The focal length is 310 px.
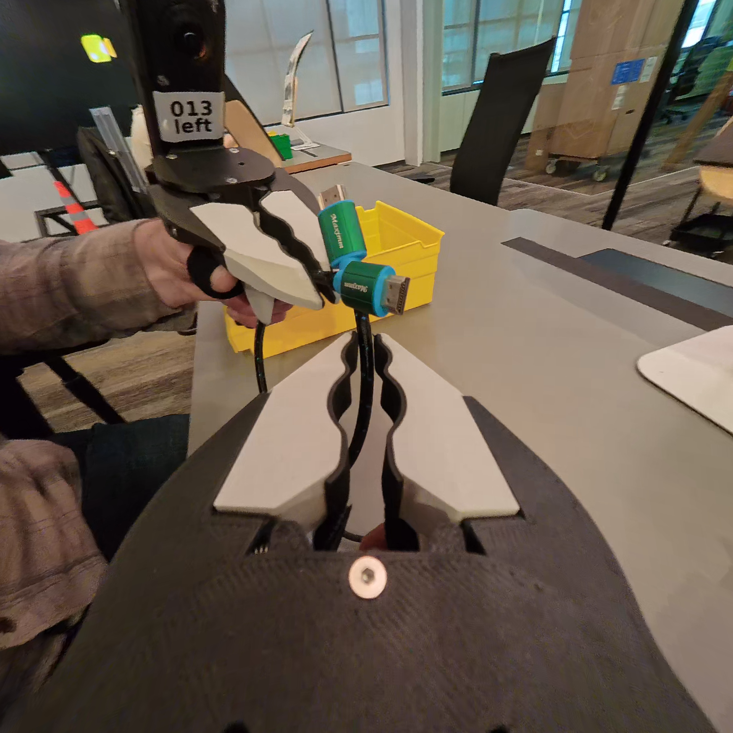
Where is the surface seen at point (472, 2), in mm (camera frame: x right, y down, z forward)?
(1356, -4681, 3951)

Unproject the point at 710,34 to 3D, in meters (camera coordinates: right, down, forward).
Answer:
(3.955, -3.823, 3.538)

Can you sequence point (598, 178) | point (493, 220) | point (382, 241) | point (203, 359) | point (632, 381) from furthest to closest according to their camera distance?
1. point (598, 178)
2. point (493, 220)
3. point (382, 241)
4. point (203, 359)
5. point (632, 381)

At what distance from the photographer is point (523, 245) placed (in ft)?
1.909

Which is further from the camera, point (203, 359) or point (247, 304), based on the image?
point (203, 359)

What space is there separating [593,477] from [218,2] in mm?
374

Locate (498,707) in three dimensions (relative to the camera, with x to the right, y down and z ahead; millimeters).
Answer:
(16, 42, 38)

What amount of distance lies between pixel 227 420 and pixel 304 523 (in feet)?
0.999

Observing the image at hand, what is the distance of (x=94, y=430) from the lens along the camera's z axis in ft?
1.149

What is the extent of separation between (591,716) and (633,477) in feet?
0.898

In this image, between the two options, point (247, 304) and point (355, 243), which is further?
point (247, 304)

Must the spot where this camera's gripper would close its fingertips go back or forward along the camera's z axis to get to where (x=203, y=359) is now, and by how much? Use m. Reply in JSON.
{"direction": "forward", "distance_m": 0.277}

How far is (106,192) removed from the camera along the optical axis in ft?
5.267

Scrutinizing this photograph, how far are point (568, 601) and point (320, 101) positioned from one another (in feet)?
18.149

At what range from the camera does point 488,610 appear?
46 mm

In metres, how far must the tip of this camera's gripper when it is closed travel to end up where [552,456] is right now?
0.211

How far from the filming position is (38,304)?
275 mm

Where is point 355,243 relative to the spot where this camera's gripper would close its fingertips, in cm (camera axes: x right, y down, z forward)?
(-0.5, -4.2, -1.3)

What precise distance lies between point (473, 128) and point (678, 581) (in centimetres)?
148.1

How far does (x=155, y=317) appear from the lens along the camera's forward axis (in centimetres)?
30.5

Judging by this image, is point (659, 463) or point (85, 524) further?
point (85, 524)

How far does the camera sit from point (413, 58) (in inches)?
157.55

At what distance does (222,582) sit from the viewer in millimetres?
49

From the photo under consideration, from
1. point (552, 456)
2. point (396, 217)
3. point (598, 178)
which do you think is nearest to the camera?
point (552, 456)

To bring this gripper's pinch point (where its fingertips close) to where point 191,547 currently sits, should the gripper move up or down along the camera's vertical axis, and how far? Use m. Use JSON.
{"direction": "down", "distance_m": 0.048}

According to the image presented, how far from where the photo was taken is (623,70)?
2.506m

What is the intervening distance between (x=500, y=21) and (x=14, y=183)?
6.169 m
